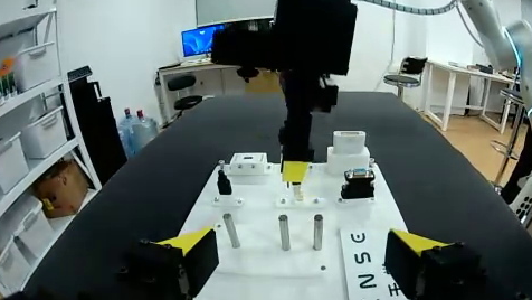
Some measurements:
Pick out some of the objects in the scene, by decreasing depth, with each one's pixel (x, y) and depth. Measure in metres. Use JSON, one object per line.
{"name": "computer monitor", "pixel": [197, 41], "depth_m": 2.575}
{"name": "black stool", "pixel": [178, 83], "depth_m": 2.010}
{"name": "white plastic block", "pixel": [338, 163], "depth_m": 0.330}
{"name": "metal peg", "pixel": [228, 221], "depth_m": 0.196}
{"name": "metal peg", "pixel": [283, 219], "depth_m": 0.193}

